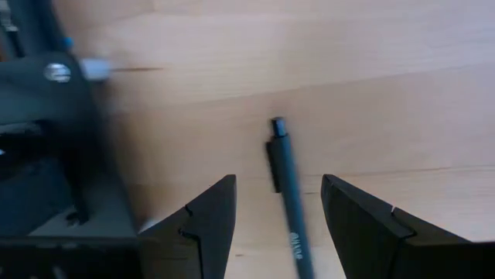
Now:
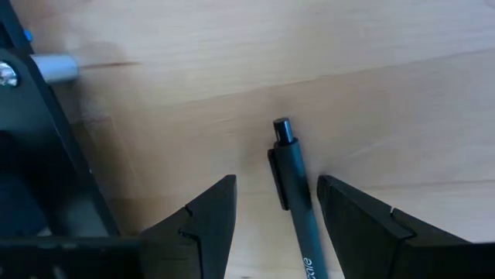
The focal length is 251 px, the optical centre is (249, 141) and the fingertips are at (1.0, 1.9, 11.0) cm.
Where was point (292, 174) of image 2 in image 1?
[284, 162]
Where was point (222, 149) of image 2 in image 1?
[227, 141]
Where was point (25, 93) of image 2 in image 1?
[73, 89]
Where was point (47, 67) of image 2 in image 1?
[87, 68]
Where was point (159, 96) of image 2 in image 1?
[176, 96]
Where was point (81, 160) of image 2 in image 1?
[111, 150]
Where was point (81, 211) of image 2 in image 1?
[105, 193]
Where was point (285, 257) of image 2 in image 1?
[274, 236]
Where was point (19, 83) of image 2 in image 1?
[70, 80]
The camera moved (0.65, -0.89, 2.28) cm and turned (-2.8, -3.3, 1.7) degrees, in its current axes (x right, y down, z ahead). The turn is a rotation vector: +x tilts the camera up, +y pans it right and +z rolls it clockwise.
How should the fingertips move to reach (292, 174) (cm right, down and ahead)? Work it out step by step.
Match in image 1: (284, 162)
Lens distortion: small
Corrected for the turn = (284, 162) rotated by (2.8, 3.3, -1.7) degrees = (299, 149)
Disparity in y = 149 - 174 = -25 px
Pixels from centre = 149 - 141 = 8 px
Depth = (focal length * move down - pixels from centre * move ahead) / disparity = (251 * (-0.89) - 8 * 2.28) / (-25) = (-223.39 - 18.24) / (-25) = -241.63 / (-25) = 9.7 cm
Right of the camera = (x - centre x) * depth / focal length = (292 - 249) * 9.7 / 251 = 1.7 cm
Down from the camera = (y - centre y) * depth / focal length = (174 - 141) * 9.7 / 251 = 1.3 cm
Offset = (right, down, depth) - fingertips = (1.7, 1.3, 9.7) - (1.0, 1.9, 11.0) = (0.7, -0.6, -1.3) cm
If I closed now, would that point be between the fingertips? maybe
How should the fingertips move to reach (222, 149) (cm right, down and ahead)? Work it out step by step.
Match in image 1: (227, 141)
Lens distortion: small
Corrected for the turn = (227, 141) rotated by (2.8, 3.3, -1.7) degrees = (241, 129)
Disparity in y = 129 - 149 = -20 px
Pixels from centre = 129 - 141 = -12 px
Depth = (focal length * move down - pixels from centre * move ahead) / disparity = (251 * (-0.89) - (-12) * 2.28) / (-20) = (-223.39 - (-27.36)) / (-20) = -196.03 / (-20) = 9.8 cm
Right of the camera = (x - centre x) * depth / focal length = (222 - 249) * 9.8 / 251 = -1.1 cm
Down from the camera = (y - centre y) * depth / focal length = (149 - 141) * 9.8 / 251 = 0.3 cm
Offset = (right, down, depth) - fingertips = (-1.1, 0.3, 9.8) - (1.0, 1.9, 11.0) = (-2.1, -1.6, -1.2) cm
If I closed now, would that point be between the fingertips? no
